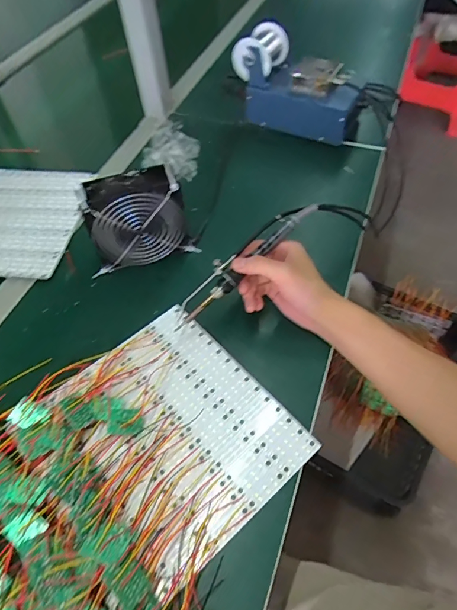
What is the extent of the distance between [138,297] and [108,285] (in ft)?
0.139

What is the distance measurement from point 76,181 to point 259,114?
0.334 m

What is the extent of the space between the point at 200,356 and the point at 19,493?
219 mm

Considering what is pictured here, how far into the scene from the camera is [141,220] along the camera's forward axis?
511 mm

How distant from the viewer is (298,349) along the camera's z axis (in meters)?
0.483

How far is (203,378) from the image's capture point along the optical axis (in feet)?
1.524

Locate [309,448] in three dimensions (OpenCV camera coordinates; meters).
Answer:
(0.081, 0.143, 0.417)

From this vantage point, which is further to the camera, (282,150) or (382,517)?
(382,517)

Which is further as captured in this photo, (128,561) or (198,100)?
(198,100)

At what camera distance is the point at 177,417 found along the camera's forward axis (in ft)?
1.444

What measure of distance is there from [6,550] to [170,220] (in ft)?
1.242

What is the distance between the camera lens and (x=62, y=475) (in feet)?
1.281

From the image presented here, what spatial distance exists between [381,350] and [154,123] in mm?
599

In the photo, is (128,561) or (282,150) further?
(282,150)

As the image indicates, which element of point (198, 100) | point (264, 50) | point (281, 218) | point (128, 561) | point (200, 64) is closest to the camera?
point (128, 561)

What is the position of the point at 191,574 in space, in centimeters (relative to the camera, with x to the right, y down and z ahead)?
(-3.2, 23.1, 35.7)

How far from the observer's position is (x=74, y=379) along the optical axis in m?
0.467

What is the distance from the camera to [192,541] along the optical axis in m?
0.374

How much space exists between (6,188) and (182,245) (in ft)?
1.114

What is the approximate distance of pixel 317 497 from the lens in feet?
3.006

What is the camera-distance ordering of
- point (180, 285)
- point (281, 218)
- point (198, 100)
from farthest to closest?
point (198, 100) → point (180, 285) → point (281, 218)

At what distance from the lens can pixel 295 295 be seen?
0.452 m

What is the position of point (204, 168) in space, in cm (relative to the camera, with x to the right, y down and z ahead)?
(-3.8, -21.8, 66.7)
